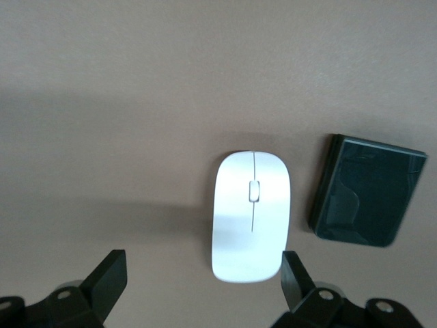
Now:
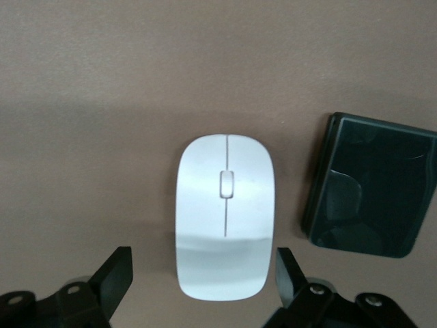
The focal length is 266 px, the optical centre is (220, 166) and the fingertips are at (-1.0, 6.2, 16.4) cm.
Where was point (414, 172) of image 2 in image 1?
[399, 182]
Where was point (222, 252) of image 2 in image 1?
[248, 244]
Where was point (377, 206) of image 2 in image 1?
[369, 209]
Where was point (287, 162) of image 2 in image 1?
[298, 172]
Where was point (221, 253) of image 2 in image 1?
[247, 244]
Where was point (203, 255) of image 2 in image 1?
[233, 245]
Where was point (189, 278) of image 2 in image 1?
[221, 263]
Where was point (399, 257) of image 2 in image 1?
[384, 247]
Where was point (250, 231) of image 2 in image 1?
[271, 228]
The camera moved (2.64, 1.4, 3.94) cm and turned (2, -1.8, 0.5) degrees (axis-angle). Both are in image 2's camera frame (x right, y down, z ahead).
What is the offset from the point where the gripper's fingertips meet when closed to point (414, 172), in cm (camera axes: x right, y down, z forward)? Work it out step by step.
In image 1: (399, 182)
Lens distortion: small
Corrected for the turn = (399, 182) rotated by (-2, 1.8, -0.5) degrees = (412, 190)
Shift in y = 190 - 172 = 18 px
Pixels from centre = 190 - 166 = 24 px
Depth = (focal length * move down - pixels from centre * move ahead) / shift = (266 * 1.4 - 24 * 3.94) / 18 = (372.4 - 94.56) / 18 = 277.84 / 18 = 15.4 cm
Right of the camera ≈ 11.4 cm
Down from the camera ≈ 0.3 cm
Offset = (right, down, depth) - fingertips = (11.4, 0.3, 15.4) - (-1.0, 6.2, 16.4) = (12.4, -5.9, -1.0) cm
Would the fingertips close on that exact spot? no
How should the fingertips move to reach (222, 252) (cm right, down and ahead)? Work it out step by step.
In image 1: (248, 244)
Lens distortion: small
Corrected for the turn = (248, 244) rotated by (-2, 1.8, -0.5) degrees = (258, 254)
Shift in x = 258 - 222 = 36 px
Pixels from centre = 258 - 220 = 38 px
Depth = (focal length * move right - pixels from centre * move ahead) / shift = (266 * 2.64 - 38 * 3.94) / 36 = (702.24 - 149.72) / 36 = 552.52 / 36 = 15.3 cm
Right of the camera = (x - centre x) * depth / focal length = (222 - 220) * 15.3 / 266 = 0.1 cm
Down from the camera = (y - centre y) * depth / focal length = (252 - 166) * 15.3 / 266 = 4.9 cm
Offset = (right, down, depth) - fingertips = (0.1, 4.9, 15.3) - (-1.0, 6.2, 16.4) = (1.1, -1.3, -1.1) cm
Would the fingertips close on that exact spot? maybe
